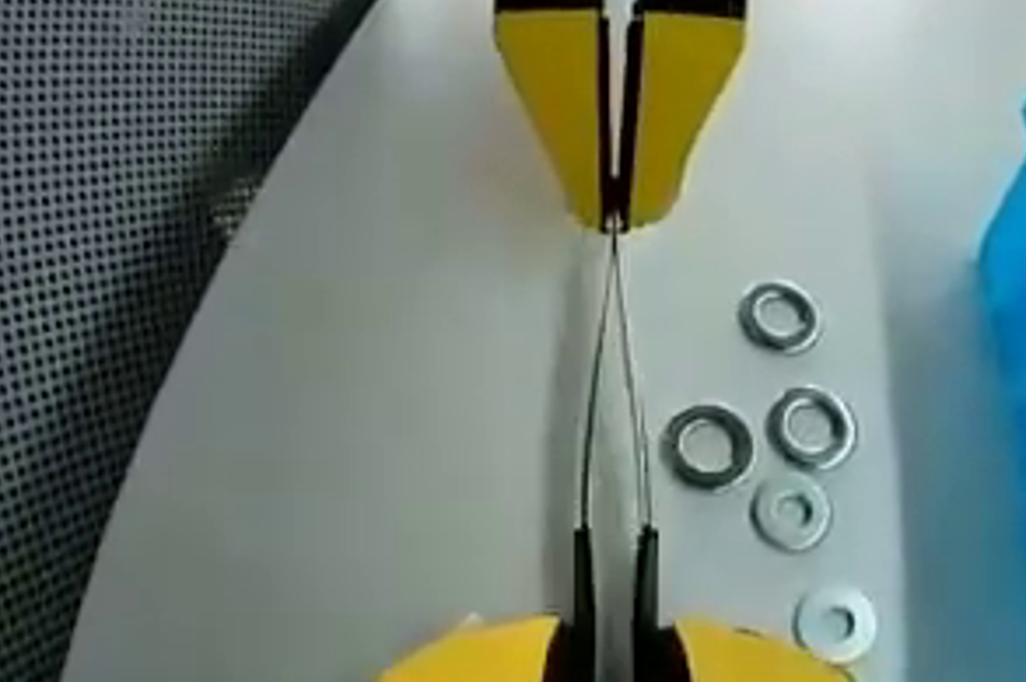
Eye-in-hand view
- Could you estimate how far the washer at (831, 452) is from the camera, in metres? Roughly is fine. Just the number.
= 0.15
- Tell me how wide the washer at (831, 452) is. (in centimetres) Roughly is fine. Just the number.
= 2
